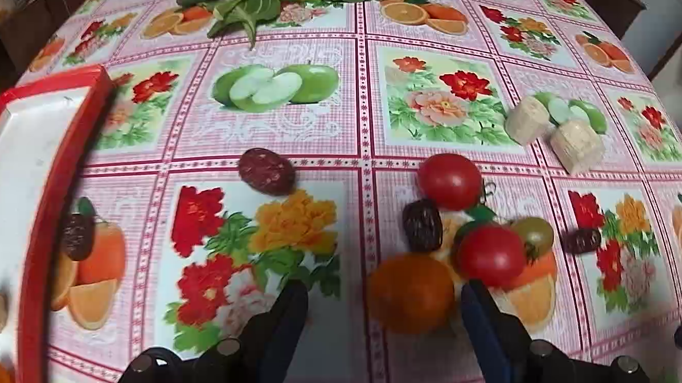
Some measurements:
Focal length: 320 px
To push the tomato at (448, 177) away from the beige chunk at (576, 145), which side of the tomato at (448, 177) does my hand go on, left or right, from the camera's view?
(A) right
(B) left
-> A
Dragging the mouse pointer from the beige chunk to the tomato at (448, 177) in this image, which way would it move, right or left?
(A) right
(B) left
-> B
